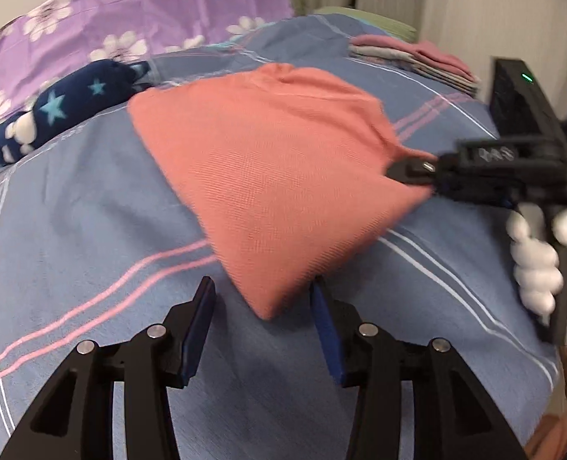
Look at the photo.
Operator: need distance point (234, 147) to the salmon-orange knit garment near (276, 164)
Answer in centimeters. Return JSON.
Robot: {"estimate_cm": 3.3}
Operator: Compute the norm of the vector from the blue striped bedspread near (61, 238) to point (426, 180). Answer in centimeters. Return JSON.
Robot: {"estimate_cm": 28.5}
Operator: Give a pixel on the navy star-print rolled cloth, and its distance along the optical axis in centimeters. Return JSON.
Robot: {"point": [61, 114], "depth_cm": 25.2}
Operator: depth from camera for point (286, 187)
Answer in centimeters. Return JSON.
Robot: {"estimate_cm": 13.7}
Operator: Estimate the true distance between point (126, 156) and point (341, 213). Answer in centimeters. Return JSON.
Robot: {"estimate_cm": 20.2}
